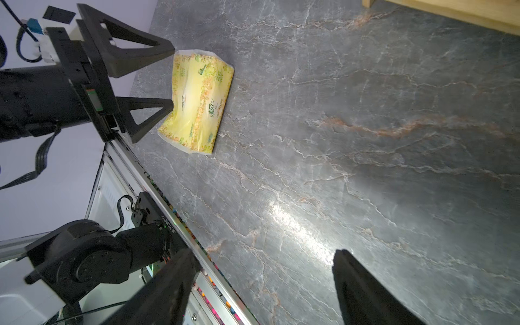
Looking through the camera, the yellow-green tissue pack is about 24.4 cm away.
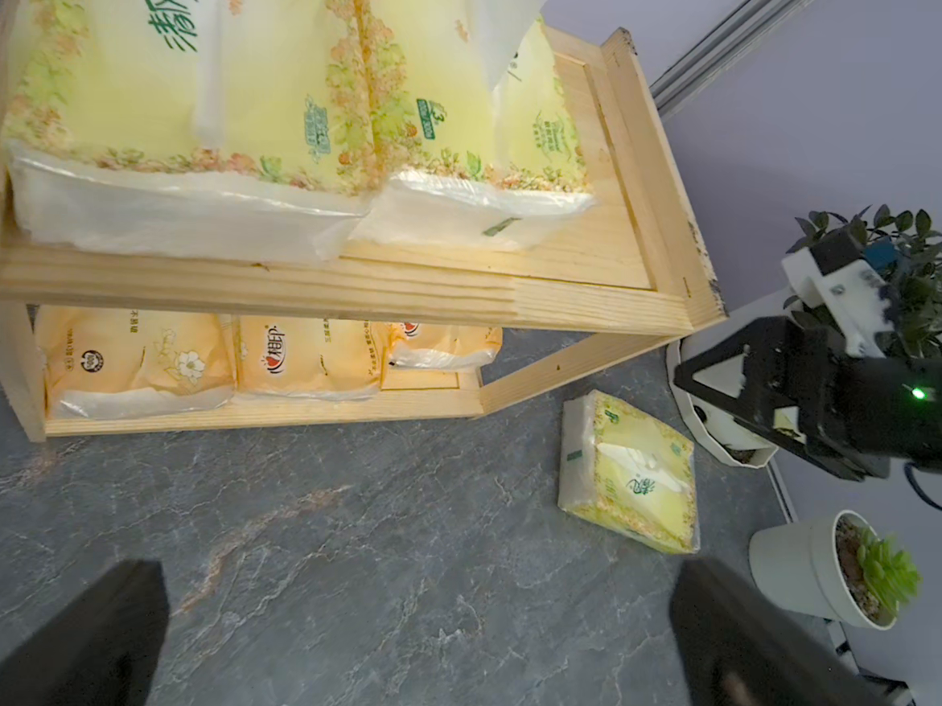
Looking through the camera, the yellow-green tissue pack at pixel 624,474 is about 45.1 cm away.
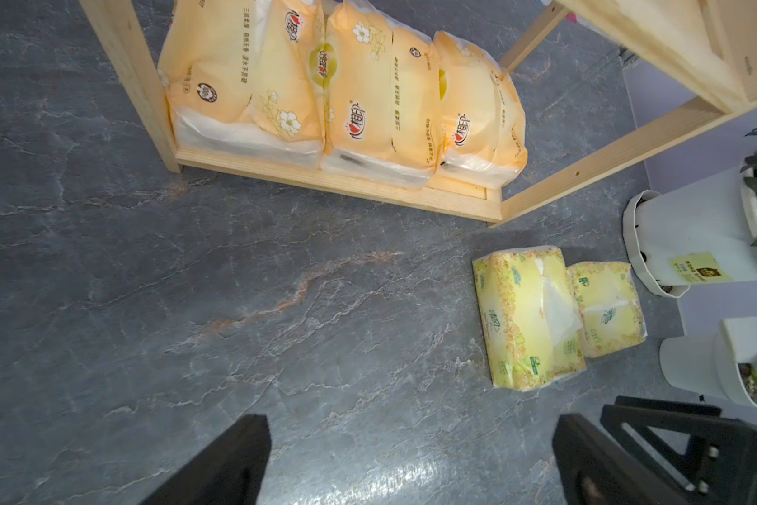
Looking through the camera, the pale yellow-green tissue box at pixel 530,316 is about 29.2 cm away.
